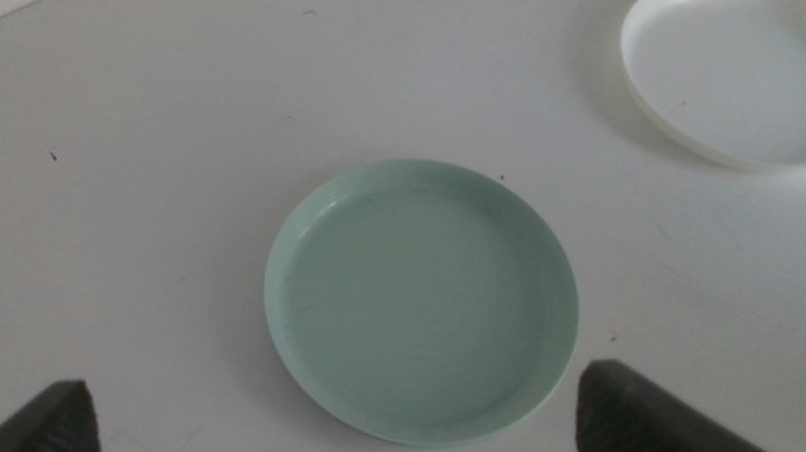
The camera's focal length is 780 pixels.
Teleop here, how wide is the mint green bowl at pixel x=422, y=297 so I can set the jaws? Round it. Probably around 0.19 m.
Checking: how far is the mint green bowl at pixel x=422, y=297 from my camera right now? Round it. It's about 0.51 m away.
